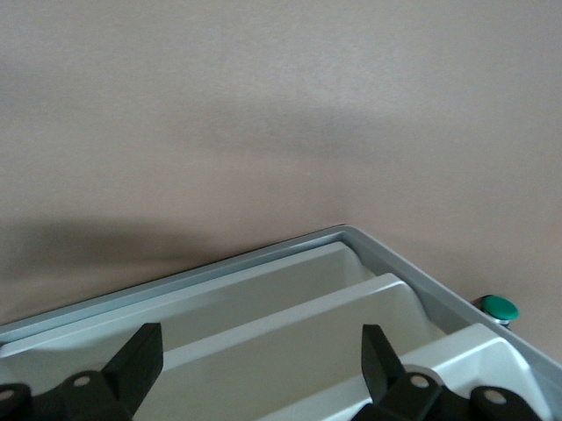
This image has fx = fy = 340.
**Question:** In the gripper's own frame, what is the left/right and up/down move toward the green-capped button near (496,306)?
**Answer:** It's 25.8 centimeters right and 6.5 centimeters down in the gripper's frame.

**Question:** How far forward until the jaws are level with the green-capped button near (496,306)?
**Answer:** That'd be 22.5 centimeters.

